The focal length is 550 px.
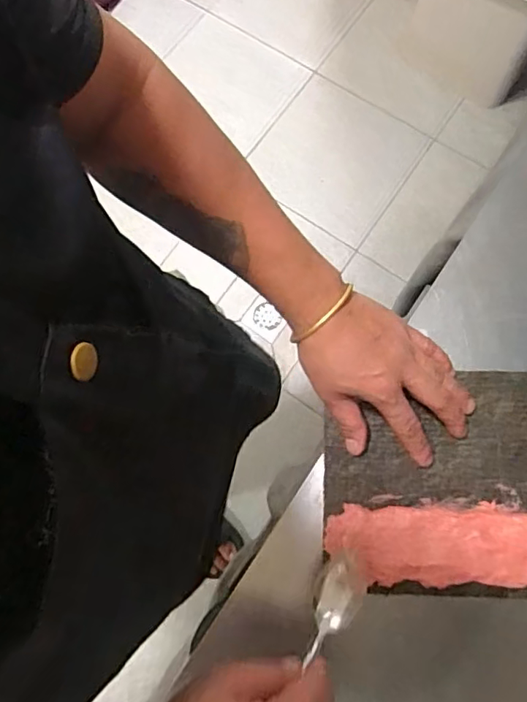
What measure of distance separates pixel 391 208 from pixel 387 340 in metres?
1.019

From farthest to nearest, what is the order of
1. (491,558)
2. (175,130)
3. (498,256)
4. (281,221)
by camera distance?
(498,256) → (491,558) → (281,221) → (175,130)

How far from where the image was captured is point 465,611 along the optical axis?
46.6cm

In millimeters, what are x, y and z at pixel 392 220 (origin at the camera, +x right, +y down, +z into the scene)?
(339, -347, 1377)

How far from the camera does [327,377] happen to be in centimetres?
44.6

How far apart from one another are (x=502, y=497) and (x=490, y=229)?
24.9 cm

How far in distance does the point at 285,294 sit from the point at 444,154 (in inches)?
45.40

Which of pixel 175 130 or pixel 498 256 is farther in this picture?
pixel 498 256

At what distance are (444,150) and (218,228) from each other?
1.198 m

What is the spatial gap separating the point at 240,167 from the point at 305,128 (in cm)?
114.3

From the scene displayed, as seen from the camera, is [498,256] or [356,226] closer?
[498,256]

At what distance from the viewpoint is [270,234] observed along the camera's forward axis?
413mm

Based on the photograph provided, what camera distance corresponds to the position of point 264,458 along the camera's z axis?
50.00 inches

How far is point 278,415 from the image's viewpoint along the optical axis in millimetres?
1300

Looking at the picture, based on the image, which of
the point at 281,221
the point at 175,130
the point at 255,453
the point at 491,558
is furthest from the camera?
the point at 255,453

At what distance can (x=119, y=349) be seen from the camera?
652mm

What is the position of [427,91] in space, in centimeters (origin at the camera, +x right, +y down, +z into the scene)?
(47.2, -74.6, 145.4)

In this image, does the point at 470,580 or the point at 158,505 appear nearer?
the point at 470,580

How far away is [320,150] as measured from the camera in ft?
4.637

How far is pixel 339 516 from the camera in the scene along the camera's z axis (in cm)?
47.9

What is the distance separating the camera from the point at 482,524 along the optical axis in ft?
1.525

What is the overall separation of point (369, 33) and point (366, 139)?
352 millimetres

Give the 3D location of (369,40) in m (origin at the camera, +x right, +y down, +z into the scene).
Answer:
(0.312, -0.912, 1.475)
